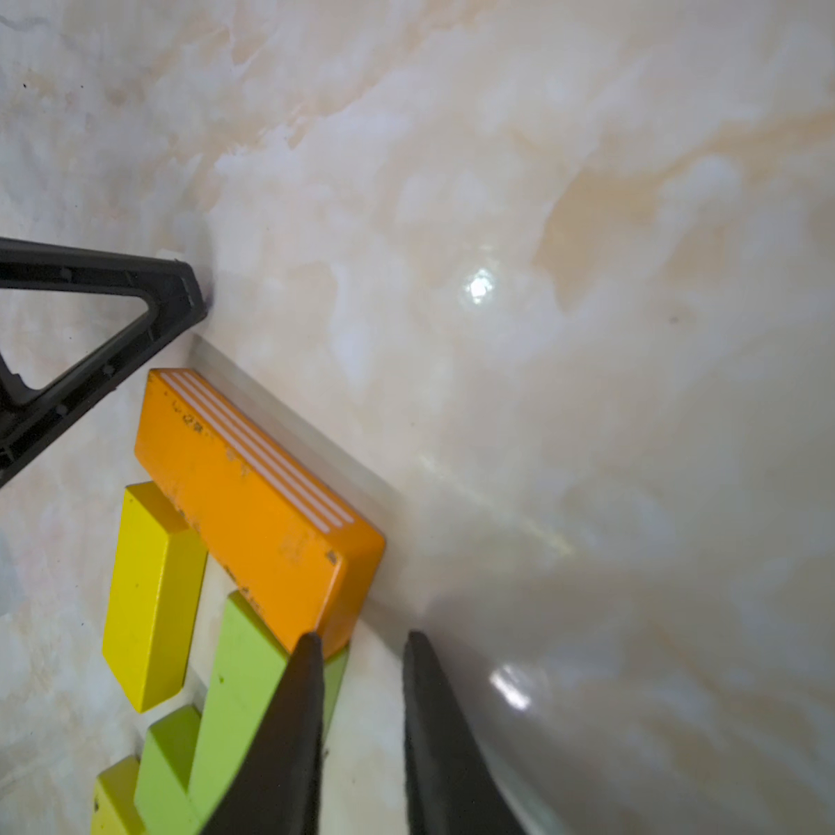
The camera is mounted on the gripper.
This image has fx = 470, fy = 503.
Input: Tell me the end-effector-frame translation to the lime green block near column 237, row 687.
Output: 0.032 m left, 0.017 m down and 0.008 m forward.
